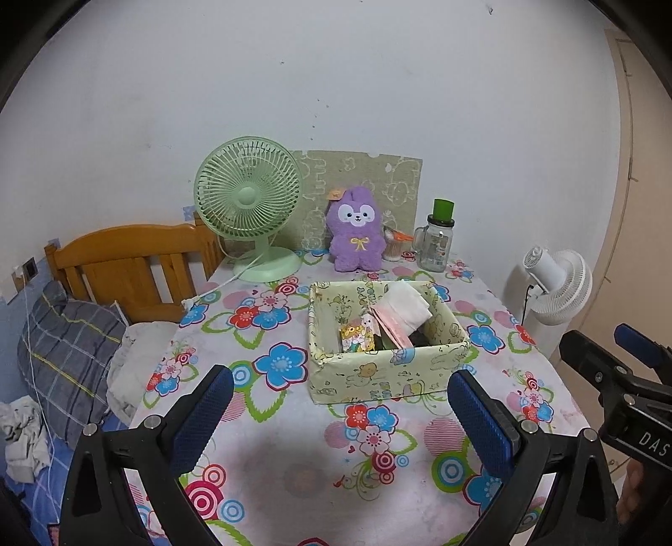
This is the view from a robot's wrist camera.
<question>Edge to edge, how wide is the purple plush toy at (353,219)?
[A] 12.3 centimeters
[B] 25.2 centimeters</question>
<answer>A</answer>
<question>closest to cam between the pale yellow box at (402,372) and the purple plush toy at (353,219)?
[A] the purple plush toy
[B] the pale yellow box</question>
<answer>B</answer>
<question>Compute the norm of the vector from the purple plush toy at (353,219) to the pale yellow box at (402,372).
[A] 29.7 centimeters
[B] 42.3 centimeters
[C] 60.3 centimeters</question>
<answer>B</answer>
